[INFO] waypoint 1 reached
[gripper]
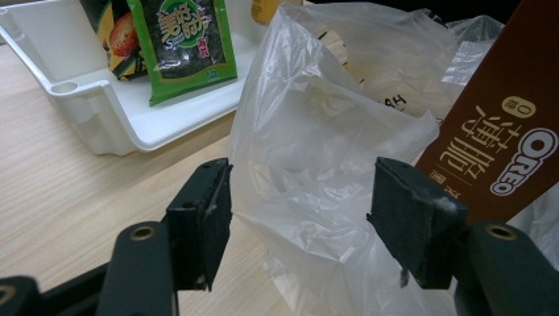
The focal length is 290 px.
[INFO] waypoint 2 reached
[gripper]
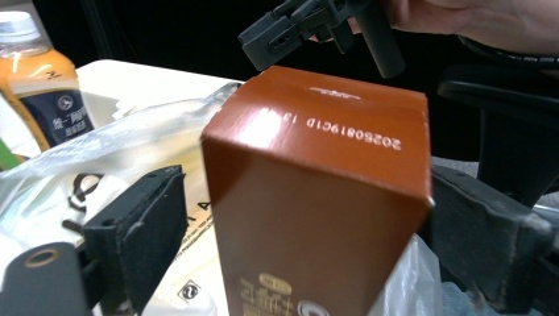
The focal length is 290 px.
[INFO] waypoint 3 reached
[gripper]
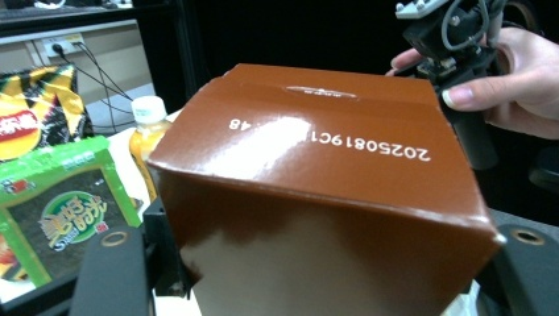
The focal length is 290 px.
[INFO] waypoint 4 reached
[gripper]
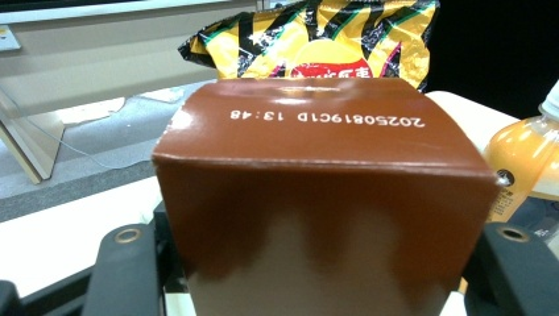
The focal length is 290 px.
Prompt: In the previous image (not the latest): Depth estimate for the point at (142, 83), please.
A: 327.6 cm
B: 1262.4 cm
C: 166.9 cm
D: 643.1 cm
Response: C

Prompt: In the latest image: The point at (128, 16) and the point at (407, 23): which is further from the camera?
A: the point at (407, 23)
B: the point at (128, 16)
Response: B

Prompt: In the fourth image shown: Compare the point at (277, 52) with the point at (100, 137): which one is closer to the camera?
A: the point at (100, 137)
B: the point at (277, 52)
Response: B

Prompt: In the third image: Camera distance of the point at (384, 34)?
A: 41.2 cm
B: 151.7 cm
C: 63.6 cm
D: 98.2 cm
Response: D

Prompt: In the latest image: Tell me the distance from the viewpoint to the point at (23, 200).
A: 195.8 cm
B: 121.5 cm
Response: B

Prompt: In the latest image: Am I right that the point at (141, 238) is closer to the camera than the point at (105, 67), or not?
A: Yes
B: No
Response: A

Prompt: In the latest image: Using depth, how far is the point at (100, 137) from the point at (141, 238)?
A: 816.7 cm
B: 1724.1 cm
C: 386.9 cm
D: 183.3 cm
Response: D

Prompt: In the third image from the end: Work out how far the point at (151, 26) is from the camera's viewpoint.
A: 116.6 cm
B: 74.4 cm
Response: A

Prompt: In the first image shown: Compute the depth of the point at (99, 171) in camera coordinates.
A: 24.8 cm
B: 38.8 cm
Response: A

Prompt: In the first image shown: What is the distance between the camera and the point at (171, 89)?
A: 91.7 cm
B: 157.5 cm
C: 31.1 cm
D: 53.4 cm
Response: C

